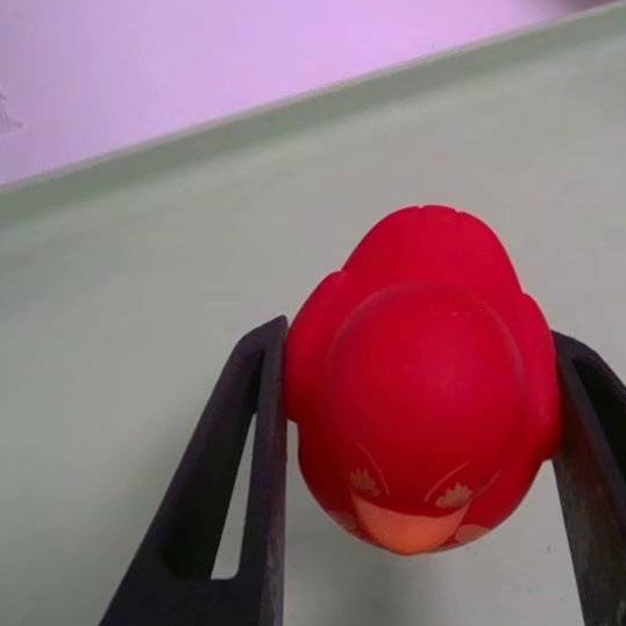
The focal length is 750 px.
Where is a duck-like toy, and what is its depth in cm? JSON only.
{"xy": [424, 381], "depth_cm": 9.9}
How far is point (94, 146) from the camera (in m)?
0.26
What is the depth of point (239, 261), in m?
0.22
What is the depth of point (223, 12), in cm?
28.9
